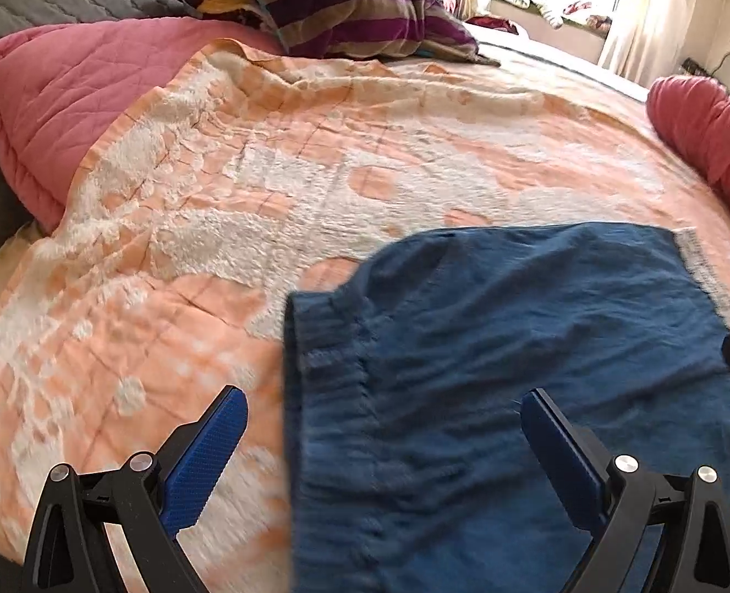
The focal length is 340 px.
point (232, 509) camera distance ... 5.2 inches.
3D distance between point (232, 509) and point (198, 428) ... 3.4 inches.
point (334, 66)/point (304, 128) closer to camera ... Point (304, 128).
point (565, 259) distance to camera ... 9.2 inches.
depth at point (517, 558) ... 4.5 inches.
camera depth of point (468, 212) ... 11.5 inches.
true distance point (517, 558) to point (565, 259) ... 8.5 inches.
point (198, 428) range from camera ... 3.3 inches.
